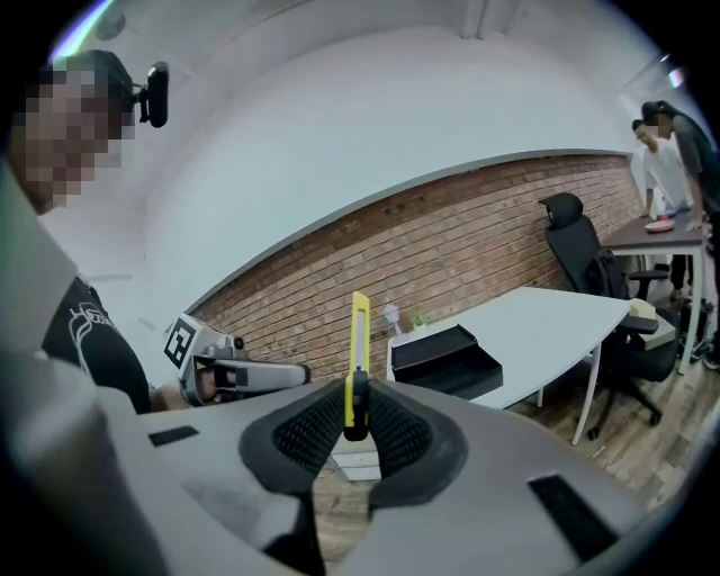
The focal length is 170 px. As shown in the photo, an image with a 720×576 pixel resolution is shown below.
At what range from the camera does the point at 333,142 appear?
0.68 meters

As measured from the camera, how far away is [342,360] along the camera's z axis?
0.92m

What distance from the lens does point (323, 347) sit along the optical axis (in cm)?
93.1

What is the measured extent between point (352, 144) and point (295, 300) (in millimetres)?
877

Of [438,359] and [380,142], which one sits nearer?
[438,359]

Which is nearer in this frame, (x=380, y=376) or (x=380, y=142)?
(x=380, y=142)

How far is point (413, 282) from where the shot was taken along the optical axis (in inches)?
32.30

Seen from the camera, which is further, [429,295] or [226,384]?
[429,295]

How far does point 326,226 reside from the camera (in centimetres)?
86.8

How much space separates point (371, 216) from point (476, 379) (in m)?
0.80

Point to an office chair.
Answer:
(585, 253)

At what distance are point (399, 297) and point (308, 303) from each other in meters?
0.49

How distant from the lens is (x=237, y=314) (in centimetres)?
102.7

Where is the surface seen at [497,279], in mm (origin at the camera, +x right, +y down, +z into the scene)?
(704, -61, 736)

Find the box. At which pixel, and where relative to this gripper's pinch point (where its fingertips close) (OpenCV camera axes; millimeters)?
(444, 358), offset (228, 124, 299)

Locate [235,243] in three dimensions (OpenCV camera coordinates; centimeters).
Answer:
(-71.8, -27.5, 82.8)

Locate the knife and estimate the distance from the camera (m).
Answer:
(360,338), 0.115 m

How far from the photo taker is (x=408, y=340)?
75.3 cm

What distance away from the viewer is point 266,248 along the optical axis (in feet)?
2.61

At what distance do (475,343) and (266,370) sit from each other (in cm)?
46.2
